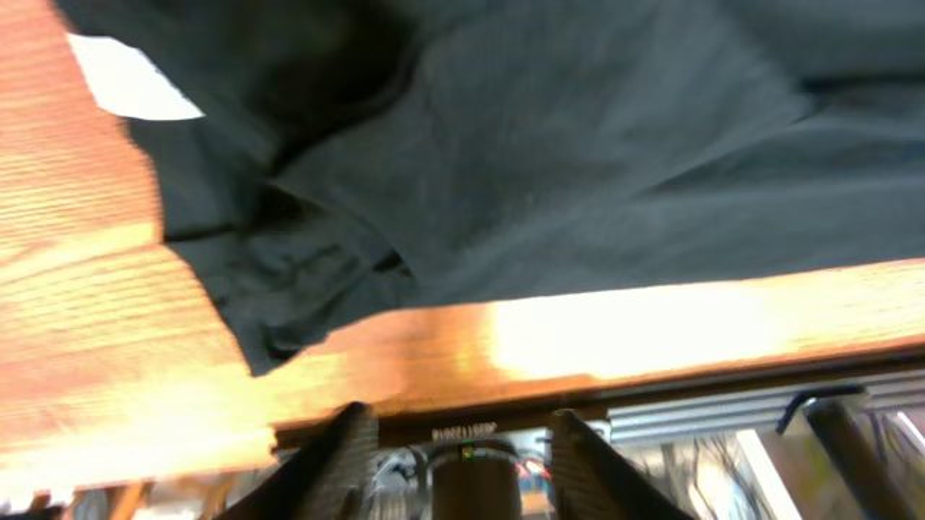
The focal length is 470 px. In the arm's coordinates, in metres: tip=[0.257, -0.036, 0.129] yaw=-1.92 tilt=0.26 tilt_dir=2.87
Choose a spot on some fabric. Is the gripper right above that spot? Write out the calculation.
Fabric: pixel (467, 150)
Spot straight below the gripper: (457, 159)
Error right in the image ≈ 0.003 m
Error up in the image ≈ 0.002 m
Image right, in the arm's axes = (cos(yaw), sin(yaw)) = (cos(-1.92), sin(-1.92)) = (-0.342, -0.940)
Image up, in the arm's axes = (-sin(yaw), cos(yaw)) = (0.940, -0.342)
Move = error right × image right + error up × image up = 0.003 × (-0.342, -0.940) + 0.002 × (0.940, -0.342) = (0.001, -0.004) m
Target = tip + move = (0.257, -0.036) + (0.001, -0.004) = (0.258, -0.040) m
Length of the move = √(0.001² + (-0.004)²) = 0.004 m
Lined up (within 0.02 m)? 0.004 < 0.02, so yes
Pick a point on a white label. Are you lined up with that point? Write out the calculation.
White label: pixel (133, 91)
Spot straight below the gripper: (457, 159)
Error right in the image ≈ -0.122 m
Error up in the image ≈ 0.022 m
Image right, in the arm's axes = (cos(yaw), sin(yaw)) = (cos(-1.92), sin(-1.92)) = (-0.342, -0.940)
Image up, in the arm's axes = (-sin(yaw), cos(yaw)) = (0.940, -0.342)
Move = error right × image right + error up × image up = -0.122 × (-0.342, -0.940) + 0.022 × (0.940, -0.342) = (0.062, 0.107) m
Target = tip + move = (0.257, -0.036) + (0.062, 0.107) = (0.319, 0.071) m
Length of the move = √(0.062² + 0.107²) = 0.124 m
Lined up (within 0.02 m)? 0.124 ≥ 0.02, so no
